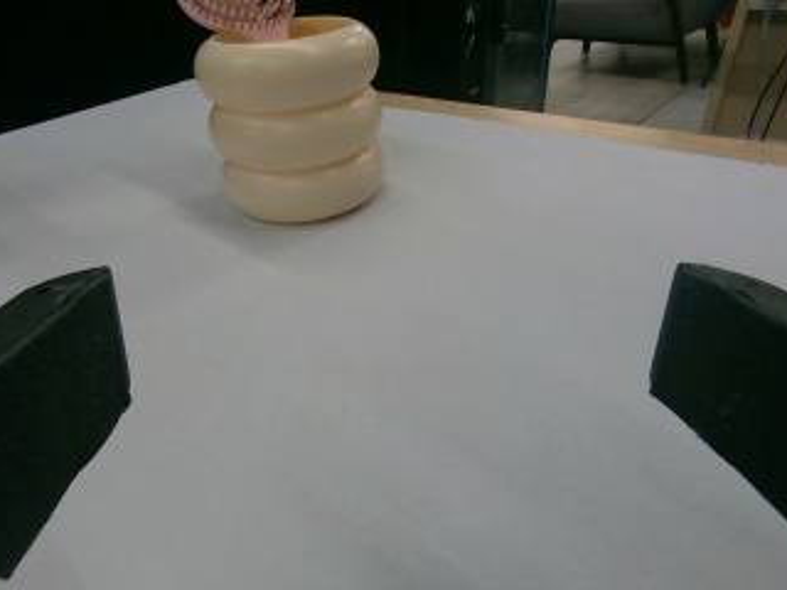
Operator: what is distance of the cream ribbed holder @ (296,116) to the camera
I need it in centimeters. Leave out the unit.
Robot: 28.1
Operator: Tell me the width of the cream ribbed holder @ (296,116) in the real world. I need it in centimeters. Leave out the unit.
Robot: 9.5
